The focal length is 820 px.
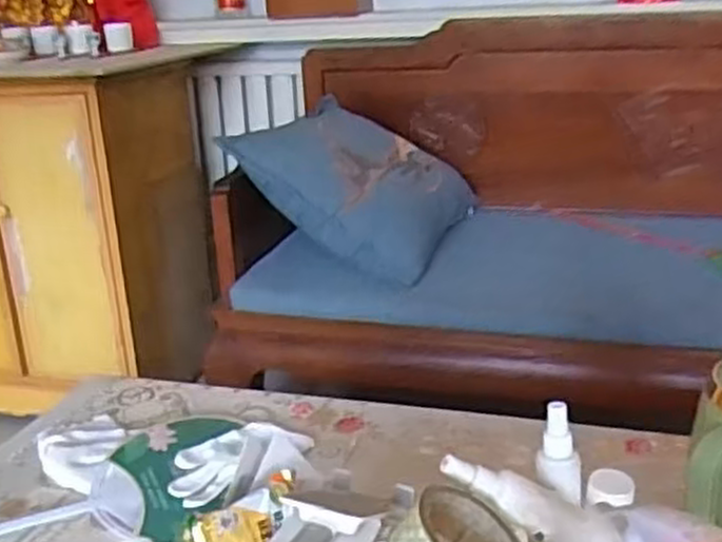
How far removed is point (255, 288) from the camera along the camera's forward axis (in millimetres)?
1726

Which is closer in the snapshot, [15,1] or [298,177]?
[298,177]

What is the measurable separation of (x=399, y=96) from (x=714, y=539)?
1740 millimetres

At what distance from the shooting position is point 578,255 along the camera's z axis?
64.22 inches

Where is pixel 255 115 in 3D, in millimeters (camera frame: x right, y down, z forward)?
(-298, -440, 2321)

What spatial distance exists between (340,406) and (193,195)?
4.361 feet

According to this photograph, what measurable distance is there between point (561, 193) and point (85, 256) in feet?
3.855

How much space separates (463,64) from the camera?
1.973 meters

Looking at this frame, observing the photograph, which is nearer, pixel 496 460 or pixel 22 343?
pixel 496 460

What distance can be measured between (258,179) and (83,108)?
0.445 meters

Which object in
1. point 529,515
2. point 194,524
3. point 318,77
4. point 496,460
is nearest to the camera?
point 194,524

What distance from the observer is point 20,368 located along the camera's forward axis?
2.059 metres

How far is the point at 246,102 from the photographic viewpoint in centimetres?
233.0

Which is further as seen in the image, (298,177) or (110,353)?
(110,353)

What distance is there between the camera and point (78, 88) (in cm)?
178.6

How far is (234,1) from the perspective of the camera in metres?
2.246

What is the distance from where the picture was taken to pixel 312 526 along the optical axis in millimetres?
550

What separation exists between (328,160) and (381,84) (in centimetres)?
44.6

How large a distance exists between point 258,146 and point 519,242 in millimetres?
585

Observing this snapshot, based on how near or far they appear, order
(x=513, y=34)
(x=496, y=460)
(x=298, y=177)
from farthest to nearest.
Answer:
(x=513, y=34)
(x=298, y=177)
(x=496, y=460)

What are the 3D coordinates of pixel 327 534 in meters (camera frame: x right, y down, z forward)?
(-0.022, 0.176, 0.548)

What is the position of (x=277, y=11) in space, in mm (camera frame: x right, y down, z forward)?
(-208, -650, 2053)

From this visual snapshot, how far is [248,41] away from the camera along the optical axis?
7.553 feet
